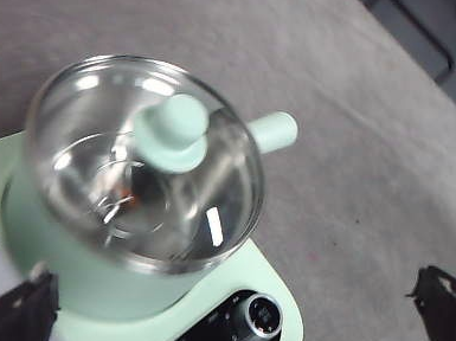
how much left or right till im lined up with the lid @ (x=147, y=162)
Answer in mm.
About 56 millimetres to the left.
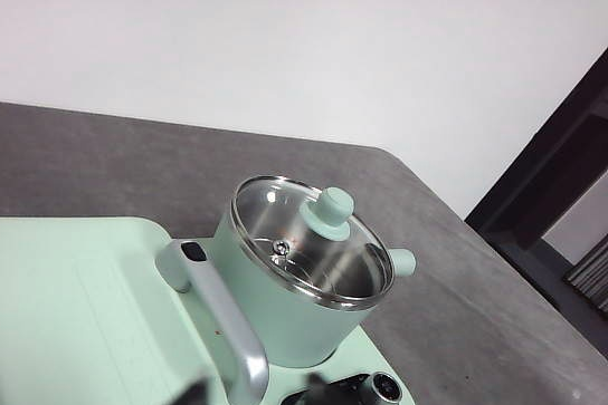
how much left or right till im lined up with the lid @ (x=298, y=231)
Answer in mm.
About 33 millimetres to the right.
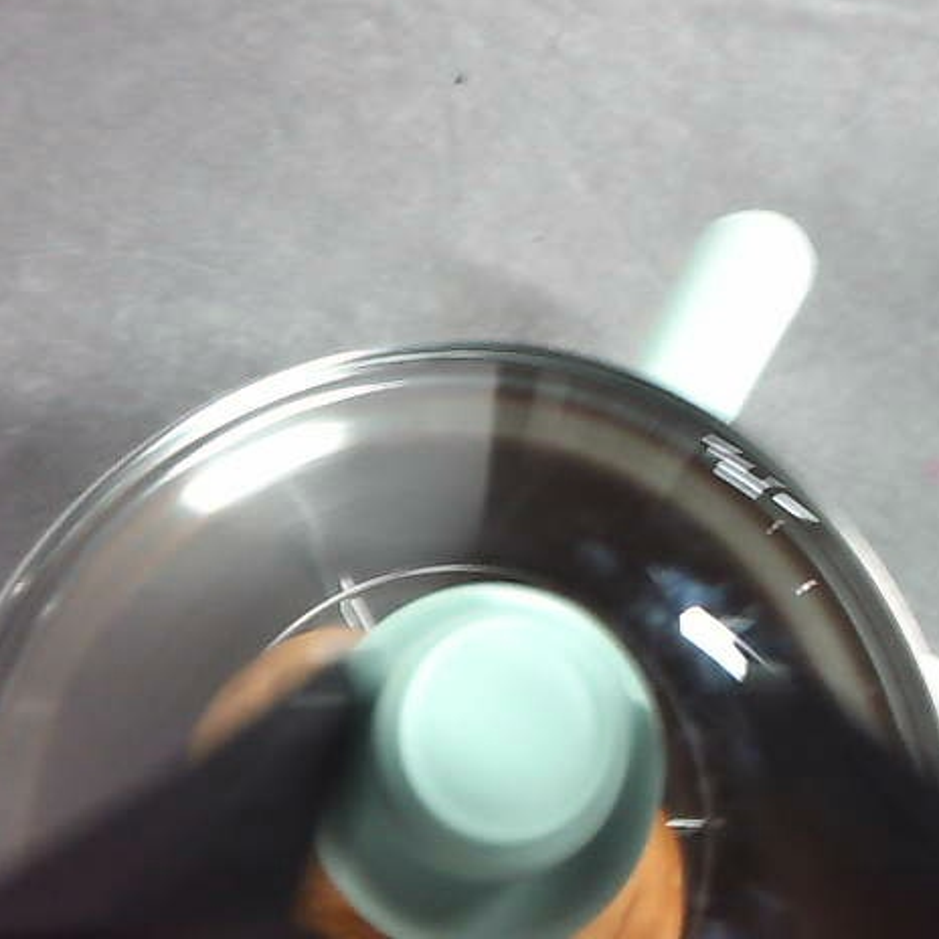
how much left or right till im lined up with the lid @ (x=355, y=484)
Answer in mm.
About 38 millimetres to the left.
